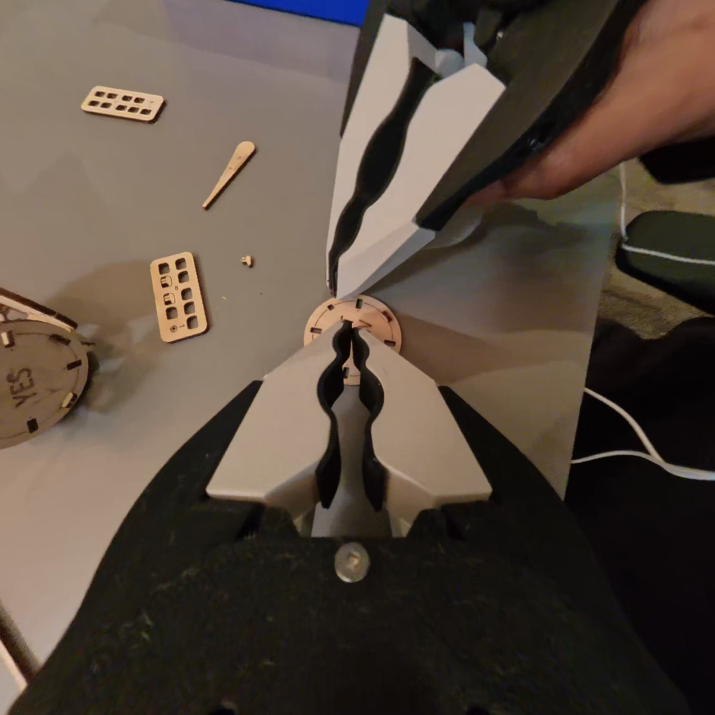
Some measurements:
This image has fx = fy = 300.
Operator: Can you tell me which is farther away, pixel [457, 85] or pixel [200, 132]? Reply in plain English.
Robot: Depth comparison of pixel [457, 85] and pixel [200, 132]: the farther is pixel [200, 132].
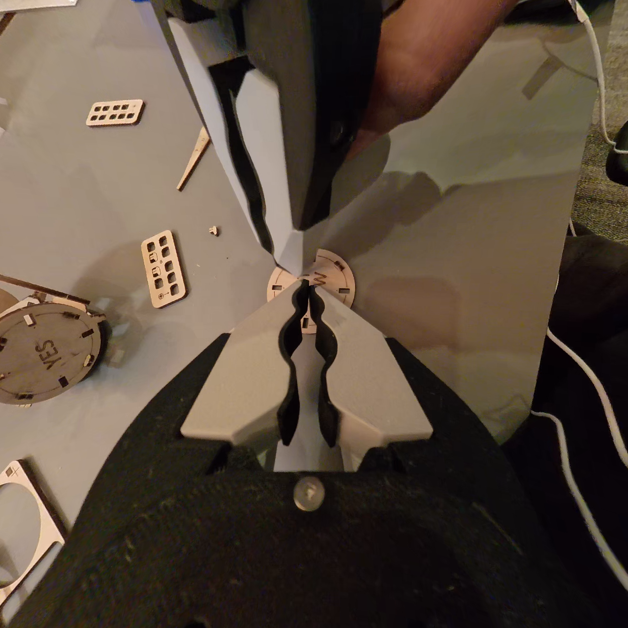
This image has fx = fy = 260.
Operator: Can you tell me which is farther away, pixel [8, 591] or pixel [537, 419]? Reply in plain English.
Robot: Depth comparison of pixel [8, 591] and pixel [537, 419]: the farther is pixel [8, 591].
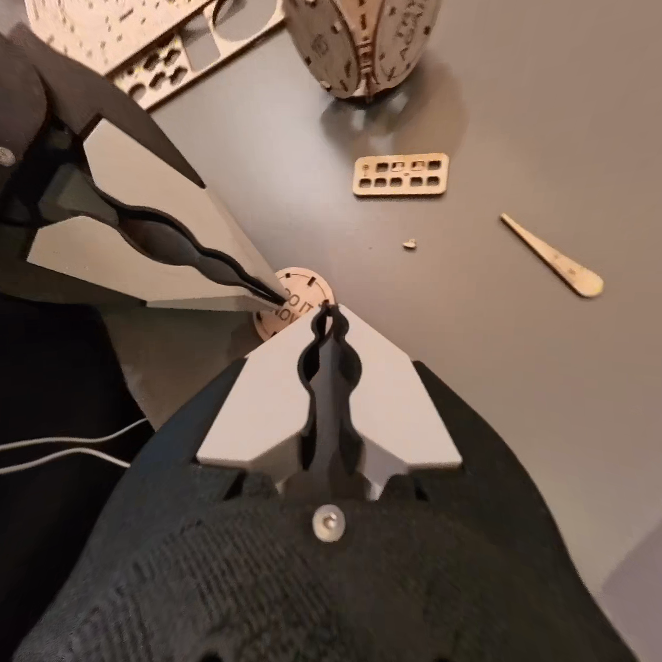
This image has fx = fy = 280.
Operator: Can you tell me which is farther away, pixel [524, 521] or pixel [259, 44]? Reply in plain English.
Robot: Depth comparison of pixel [524, 521] and pixel [259, 44]: the farther is pixel [259, 44].
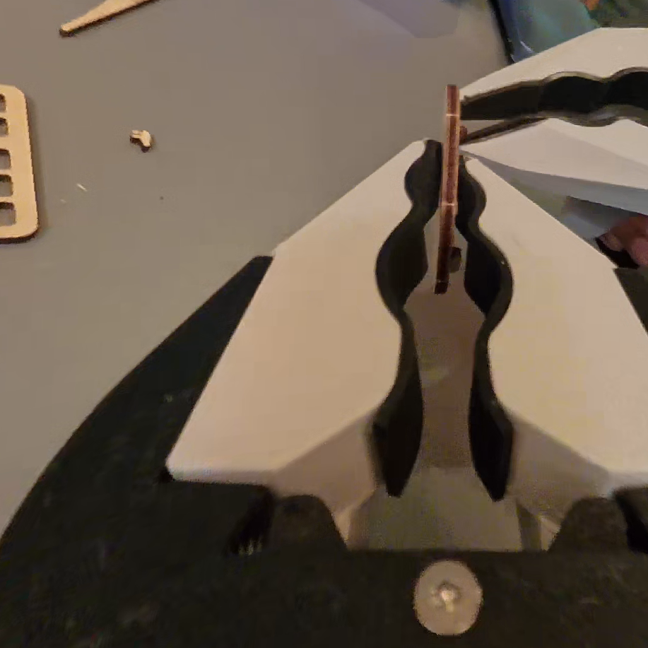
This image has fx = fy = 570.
Operator: Can you tell me which is farther away, pixel [191, 98] or pixel [404, 246]? Reply in plain English.
Robot: Depth comparison of pixel [191, 98] and pixel [404, 246]: the farther is pixel [191, 98].
